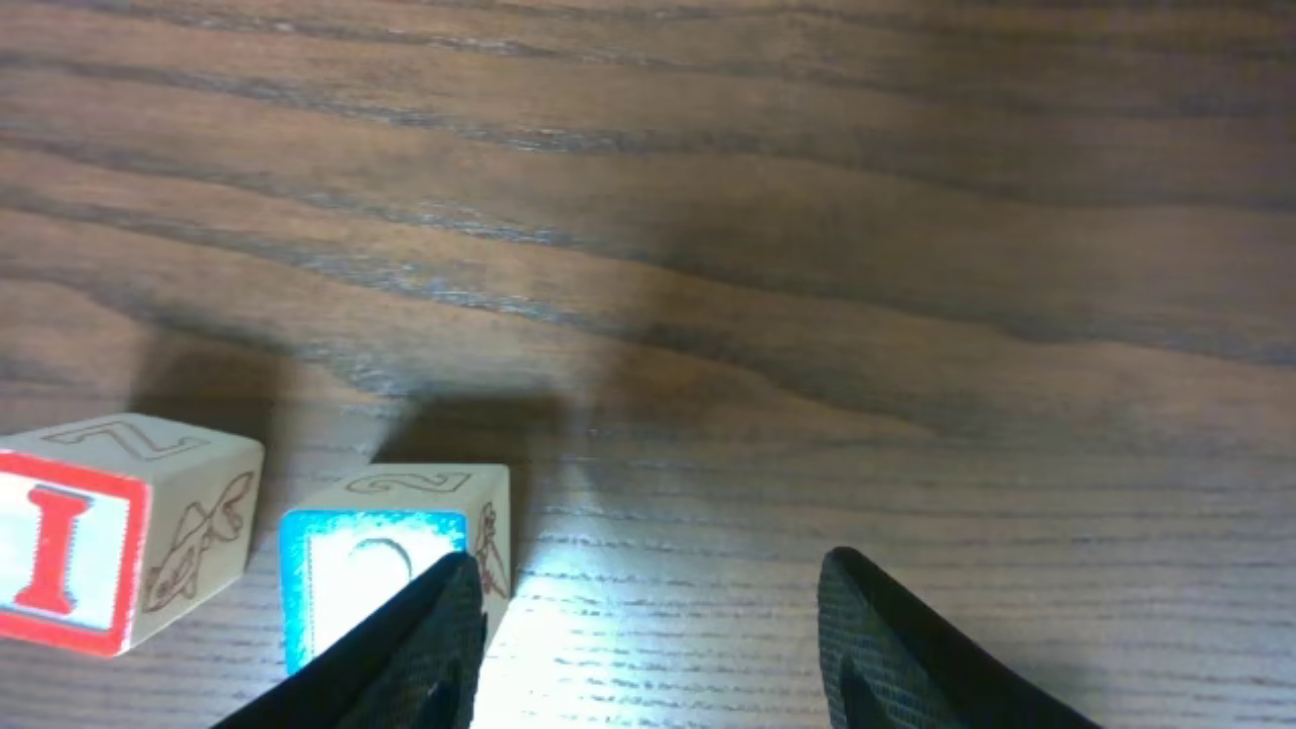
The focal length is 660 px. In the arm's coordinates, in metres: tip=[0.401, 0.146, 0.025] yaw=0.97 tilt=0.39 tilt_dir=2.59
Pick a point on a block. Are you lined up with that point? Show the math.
Block: pixel (128, 487)
Where the gripper would land: (645, 529)
Gap right in the picture ≈ -0.080 m
Gap up in the picture ≈ 0.014 m
Picture right, in the arm's axes = (cos(yaw), sin(yaw)) = (cos(0.97), sin(0.97)) = (0.565, 0.825)
Picture up, in the arm's axes = (-sin(yaw), cos(yaw)) = (-0.825, 0.565)
Move = gap right × picture right + gap up × picture up = -0.080 × (0.565, 0.825) + 0.014 × (-0.825, 0.565) = (-0.057, -0.058) m
Target = tip + move = (0.401, 0.146) + (-0.057, -0.058) = (0.344, 0.088) m
Distance to move = √((-0.057)² + (-0.058)²) = 0.081 m
Lined up (within 0.02 m)? 0.081 ≥ 0.02, so no
